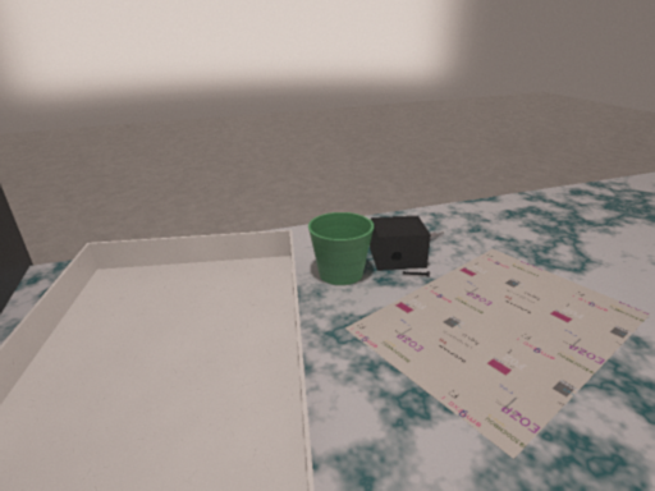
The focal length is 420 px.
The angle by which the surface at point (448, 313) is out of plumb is 90 deg.
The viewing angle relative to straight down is 62 deg.
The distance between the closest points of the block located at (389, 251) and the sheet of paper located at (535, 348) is 3 cm.
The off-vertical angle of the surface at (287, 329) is 90 deg.
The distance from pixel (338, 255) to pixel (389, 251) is 9 cm.
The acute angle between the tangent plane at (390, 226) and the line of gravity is 90 deg.
